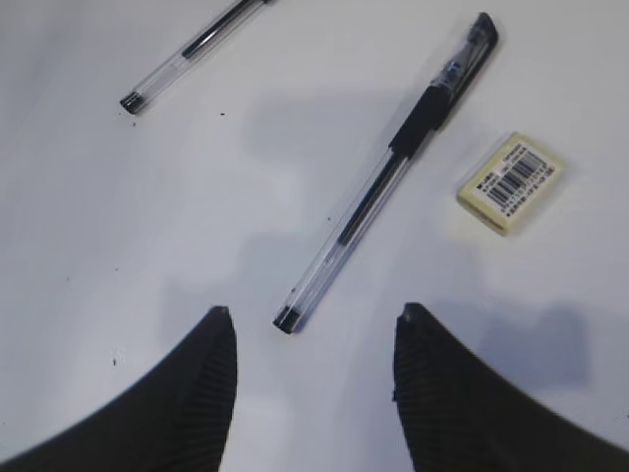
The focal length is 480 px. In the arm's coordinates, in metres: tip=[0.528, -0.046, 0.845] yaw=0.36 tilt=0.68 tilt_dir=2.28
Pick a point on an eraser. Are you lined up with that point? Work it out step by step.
Eraser: pixel (510, 181)
Going straight down, the gripper lands at: (352, 318)
Error right in the picture ≈ 0.058 m
Error up in the picture ≈ 0.047 m
Picture right, in the arm's axes = (cos(yaw), sin(yaw)) = (cos(0.36), sin(0.36)) = (0.936, 0.352)
Picture up, in the arm's axes = (-sin(yaw), cos(yaw)) = (-0.352, 0.936)
Move = error right × picture right + error up × picture up = 0.058 × (0.936, 0.352) + 0.047 × (-0.352, 0.936) = (0.038, 0.064) m
Target = tip + move = (0.528, -0.046) + (0.038, 0.064) = (0.566, 0.018) m
Length of the move = √(0.038² + 0.064²) = 0.074 m
Lined up (within 0.02 m)? 0.074 ≥ 0.02, so no
